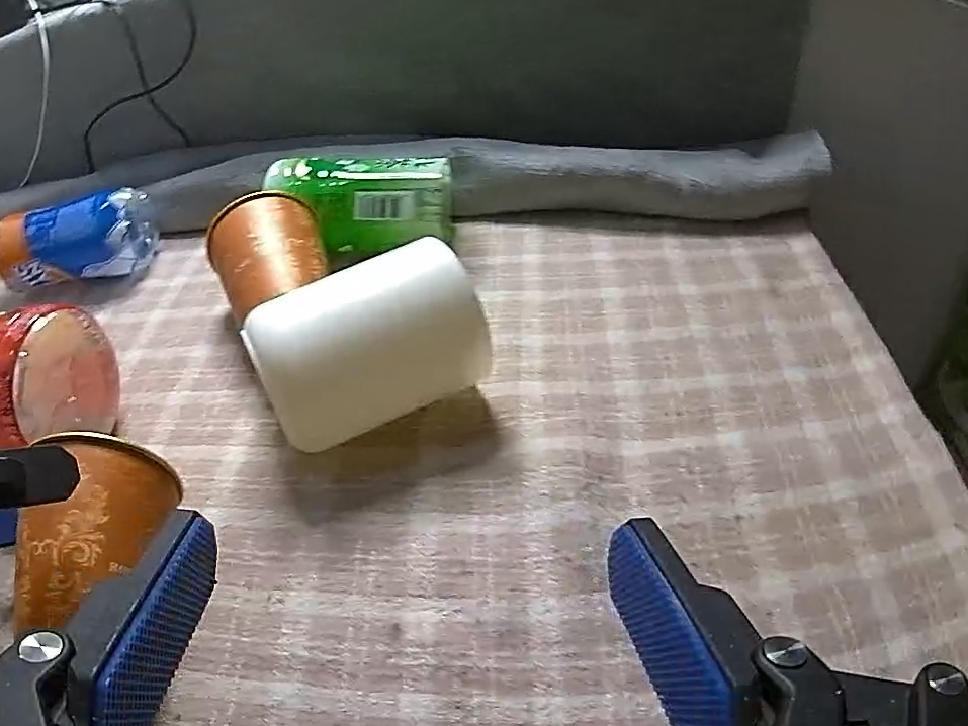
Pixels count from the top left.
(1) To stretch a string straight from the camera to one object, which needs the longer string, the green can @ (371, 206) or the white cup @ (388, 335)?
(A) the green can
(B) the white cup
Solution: A
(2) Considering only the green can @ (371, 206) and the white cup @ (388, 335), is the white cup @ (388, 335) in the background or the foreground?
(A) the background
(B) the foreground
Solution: B
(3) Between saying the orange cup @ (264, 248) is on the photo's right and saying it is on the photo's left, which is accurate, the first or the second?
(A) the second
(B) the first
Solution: A
